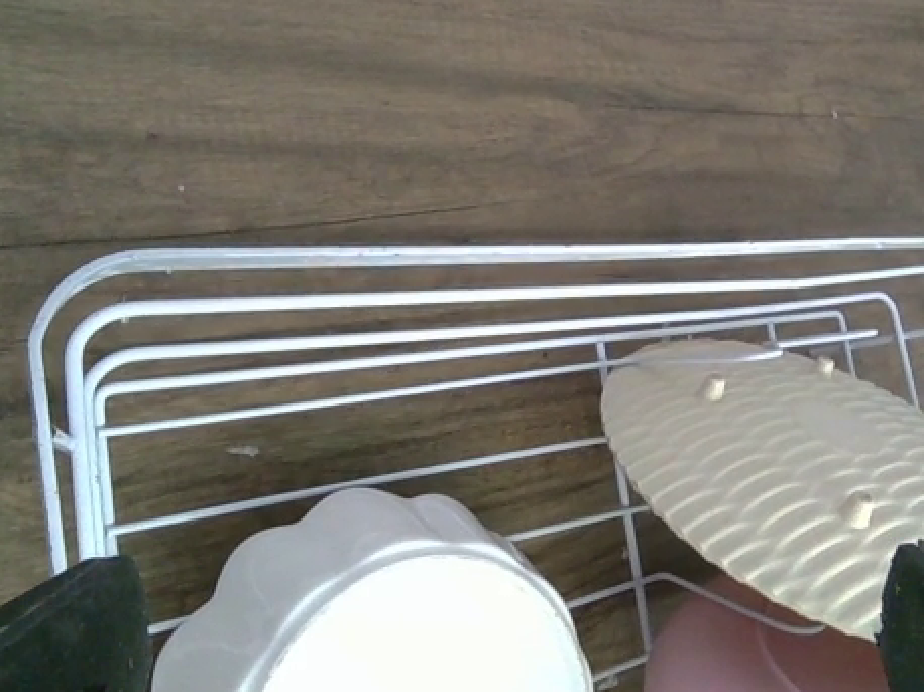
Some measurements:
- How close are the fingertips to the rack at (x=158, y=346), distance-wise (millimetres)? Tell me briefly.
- Close to 207 millimetres.
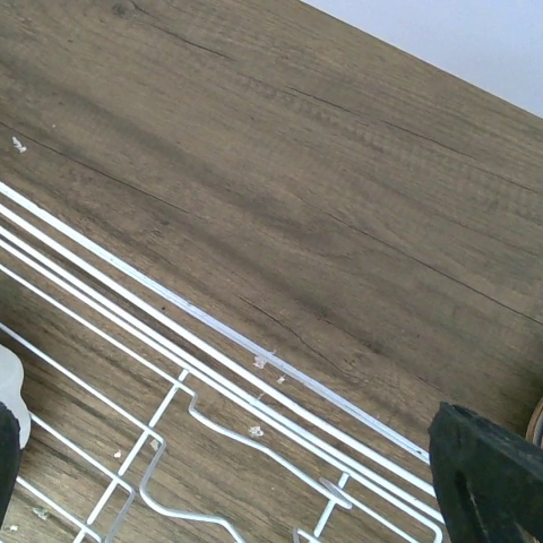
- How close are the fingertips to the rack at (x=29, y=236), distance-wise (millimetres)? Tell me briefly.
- Close to 252 millimetres.
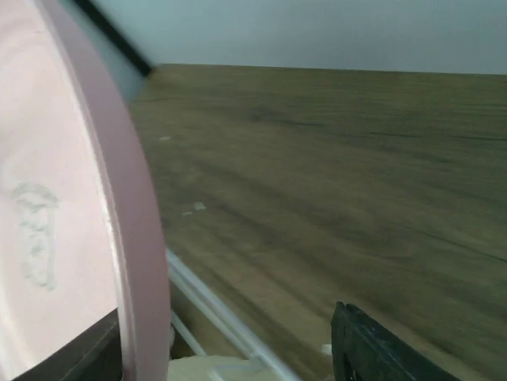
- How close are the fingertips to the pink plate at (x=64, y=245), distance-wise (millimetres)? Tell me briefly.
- Close to 71 millimetres.
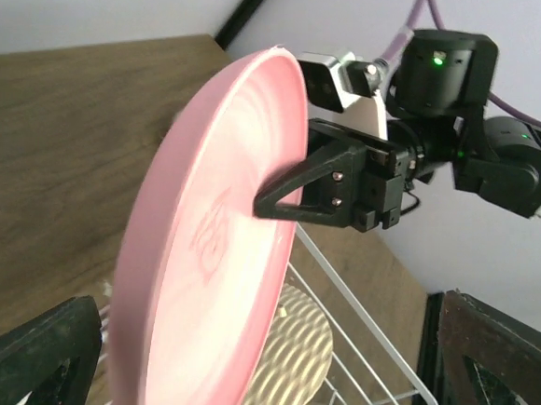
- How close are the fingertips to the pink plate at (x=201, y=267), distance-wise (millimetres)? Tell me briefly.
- Close to 99 millimetres.
